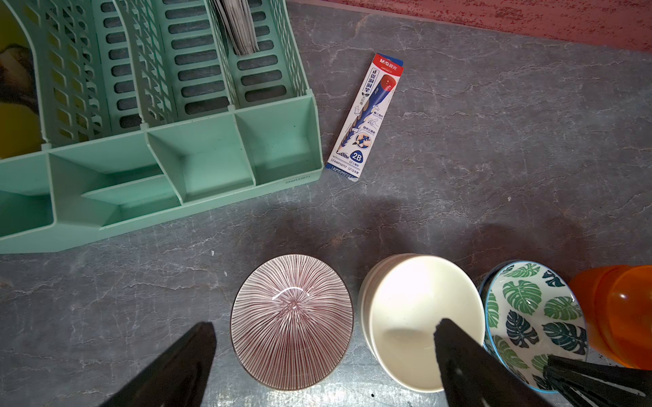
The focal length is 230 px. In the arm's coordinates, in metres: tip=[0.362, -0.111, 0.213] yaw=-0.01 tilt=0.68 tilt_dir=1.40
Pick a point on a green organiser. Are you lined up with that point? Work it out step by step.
Green organiser: at (193, 122)
Where the gripper would land if lowered vertically: (305, 281)
Gap right in the image ≈ -0.109 m
Gap up in the image ≈ 0.144 m
Image right, in the arm's axes = (cos(yaw), sin(yaw)) = (cos(-0.01), sin(-0.01)) = (1.000, -0.010)
Image up, in the arm's axes = (-sin(yaw), cos(yaw)) = (0.010, 1.000)
Move = gap right × image right + gap up × image up = -0.109 × (1.000, -0.010) + 0.144 × (0.010, 1.000) = (-0.108, 0.145) m
New position = tip + move = (0.362, -0.111) + (-0.108, 0.145) = (0.254, 0.034) m
Distance to move = √((-0.108)² + 0.145²) = 0.181 m
Lined up (within 0.02 m)? 0.181 ≥ 0.02, so no
